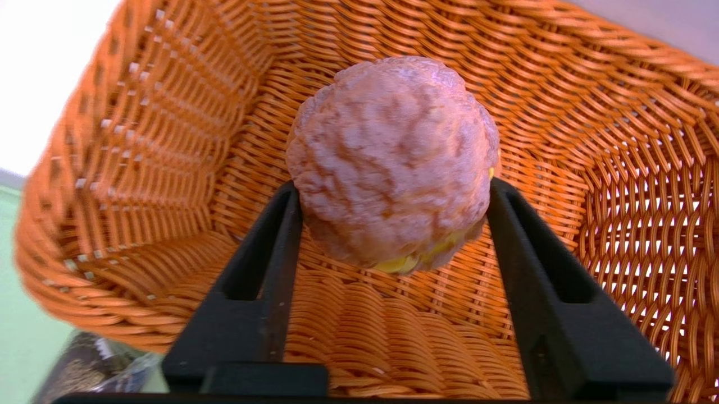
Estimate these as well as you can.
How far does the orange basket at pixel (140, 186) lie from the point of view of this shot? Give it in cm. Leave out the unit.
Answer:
16.0
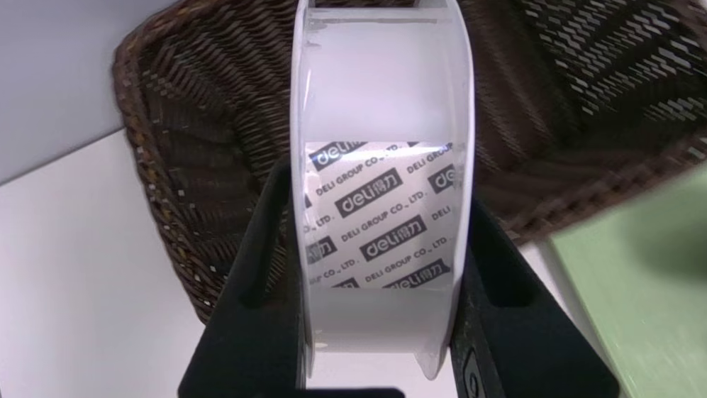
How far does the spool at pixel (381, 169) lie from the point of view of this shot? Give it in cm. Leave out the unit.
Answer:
12.6
